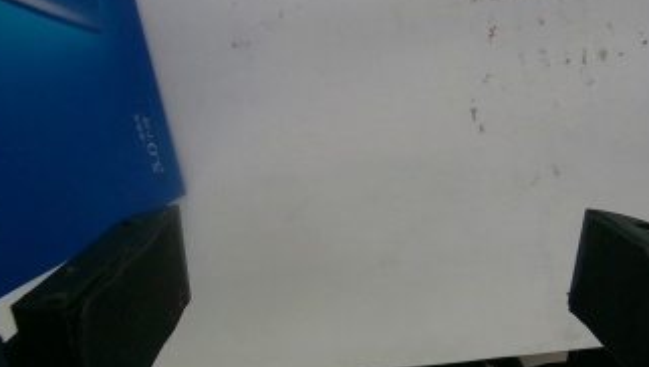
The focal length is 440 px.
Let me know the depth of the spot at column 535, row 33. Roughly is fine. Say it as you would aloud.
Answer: twenty-four centimetres
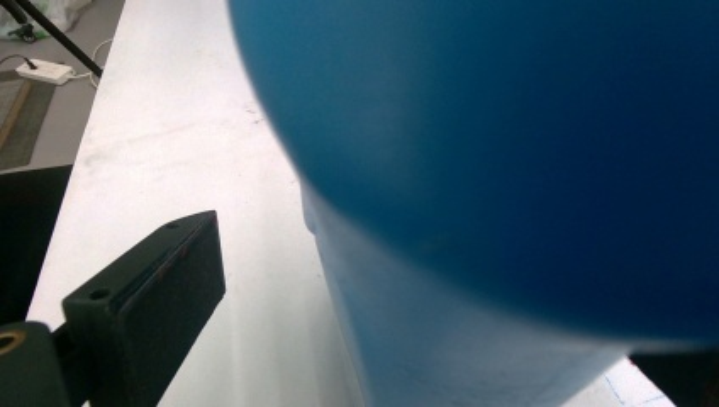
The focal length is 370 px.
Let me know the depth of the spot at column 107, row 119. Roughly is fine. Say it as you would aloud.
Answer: twenty-seven centimetres
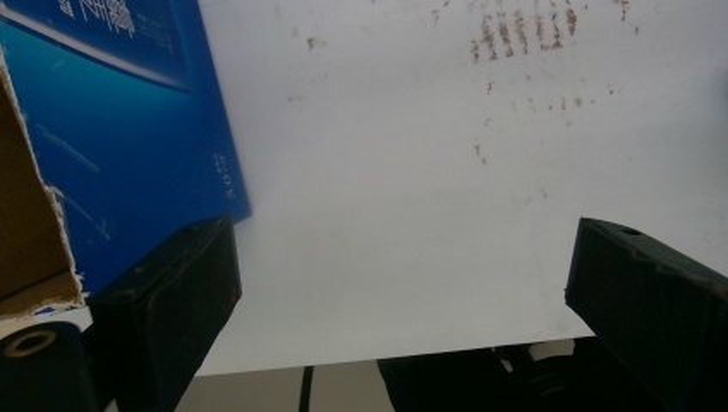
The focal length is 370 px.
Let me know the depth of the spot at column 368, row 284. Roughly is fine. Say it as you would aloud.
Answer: thirty centimetres
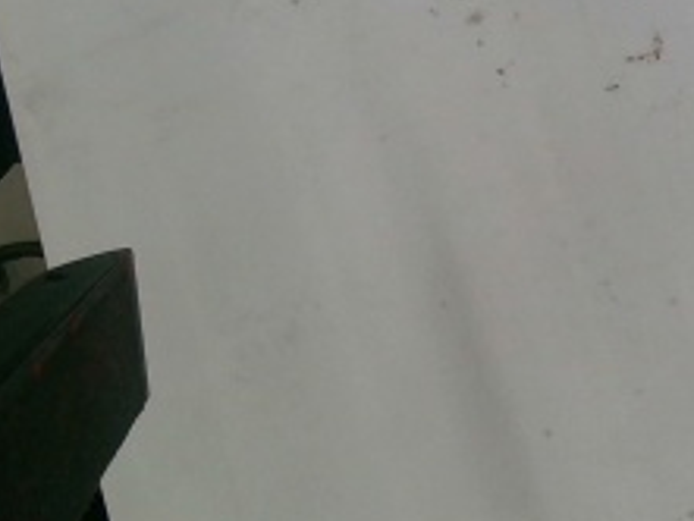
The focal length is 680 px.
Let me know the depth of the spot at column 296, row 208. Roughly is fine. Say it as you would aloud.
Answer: twenty-six centimetres
